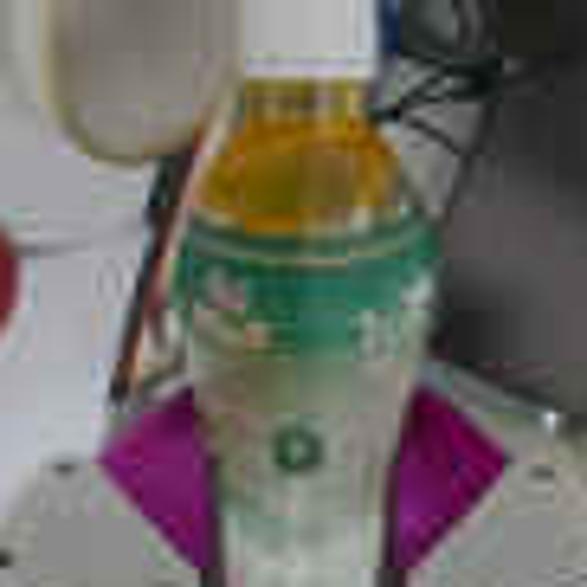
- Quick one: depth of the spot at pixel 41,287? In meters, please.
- I'd say 0.267 meters.
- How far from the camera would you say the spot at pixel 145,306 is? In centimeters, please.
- Close to 39.3 centimeters.
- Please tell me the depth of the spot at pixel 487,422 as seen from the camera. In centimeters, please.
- Somewhere near 61.1 centimeters.
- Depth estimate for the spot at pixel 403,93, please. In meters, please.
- I'd say 0.502 meters.
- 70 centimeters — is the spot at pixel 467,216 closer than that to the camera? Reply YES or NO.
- YES
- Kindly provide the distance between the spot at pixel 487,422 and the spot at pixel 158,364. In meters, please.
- I'd say 0.370 meters.
